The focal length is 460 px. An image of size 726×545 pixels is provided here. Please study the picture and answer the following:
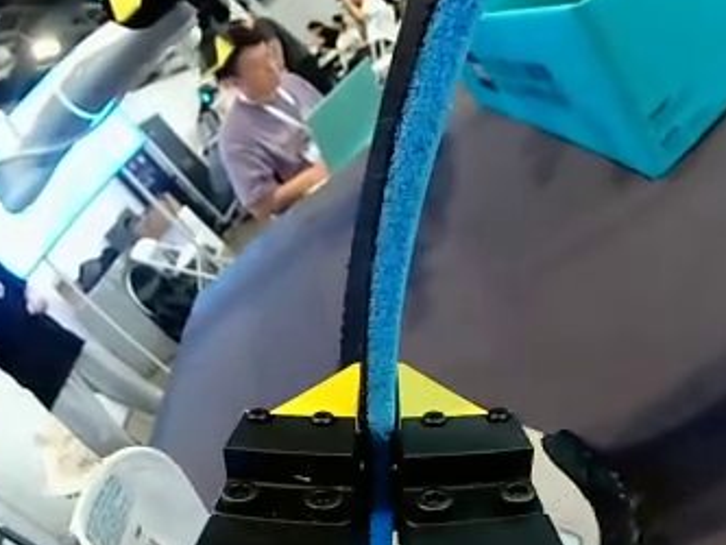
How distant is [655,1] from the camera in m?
0.20

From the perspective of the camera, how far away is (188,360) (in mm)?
698

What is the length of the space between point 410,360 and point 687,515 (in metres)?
0.23

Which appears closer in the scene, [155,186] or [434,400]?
[434,400]

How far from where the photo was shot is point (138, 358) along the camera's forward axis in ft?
9.52

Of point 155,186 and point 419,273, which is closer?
point 419,273

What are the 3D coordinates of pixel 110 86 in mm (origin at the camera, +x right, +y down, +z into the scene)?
(-355, -243, 528)

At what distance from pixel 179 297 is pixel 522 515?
12.117 ft

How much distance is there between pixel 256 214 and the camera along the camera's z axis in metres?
1.64

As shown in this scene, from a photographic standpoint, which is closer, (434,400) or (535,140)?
(434,400)

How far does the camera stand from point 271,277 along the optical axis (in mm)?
685

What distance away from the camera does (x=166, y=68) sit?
16.837 feet

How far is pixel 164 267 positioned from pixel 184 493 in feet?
11.60

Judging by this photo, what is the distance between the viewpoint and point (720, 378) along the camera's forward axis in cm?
16.4

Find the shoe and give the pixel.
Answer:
[138,528]

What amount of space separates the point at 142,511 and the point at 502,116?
1.727 feet

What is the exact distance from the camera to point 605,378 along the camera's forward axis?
217mm

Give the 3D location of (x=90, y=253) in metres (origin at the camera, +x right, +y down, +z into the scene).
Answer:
(-2.226, -0.071, 3.294)
